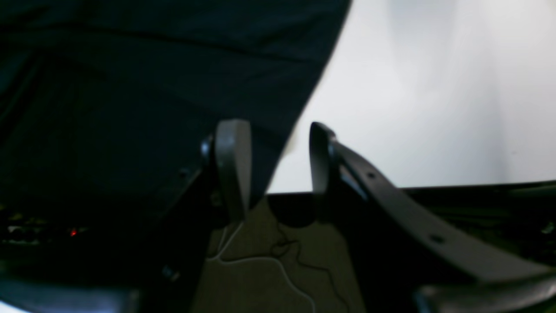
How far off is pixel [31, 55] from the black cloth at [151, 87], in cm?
8.3 centimetres
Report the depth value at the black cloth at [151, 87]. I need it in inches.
7.2 inches
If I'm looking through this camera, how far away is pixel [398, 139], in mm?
227 millimetres
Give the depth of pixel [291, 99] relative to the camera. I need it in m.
0.206 metres
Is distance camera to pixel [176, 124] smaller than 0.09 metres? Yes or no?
no
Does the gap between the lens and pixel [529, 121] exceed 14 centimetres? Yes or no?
yes
